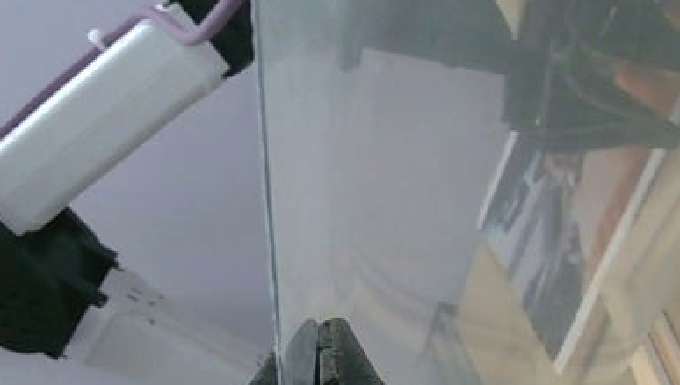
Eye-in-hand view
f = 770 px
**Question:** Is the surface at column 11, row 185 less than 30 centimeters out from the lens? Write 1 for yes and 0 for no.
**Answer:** 0

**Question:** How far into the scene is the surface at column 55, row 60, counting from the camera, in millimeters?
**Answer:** roughly 791 millimeters

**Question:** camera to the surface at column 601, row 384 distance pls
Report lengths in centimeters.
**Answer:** roughly 45.4 centimeters

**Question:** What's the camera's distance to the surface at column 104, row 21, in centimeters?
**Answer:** roughly 78.2 centimeters

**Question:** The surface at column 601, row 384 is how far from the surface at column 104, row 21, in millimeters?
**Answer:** roughly 589 millimeters

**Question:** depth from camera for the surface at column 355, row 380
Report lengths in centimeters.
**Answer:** roughly 10.5 centimeters

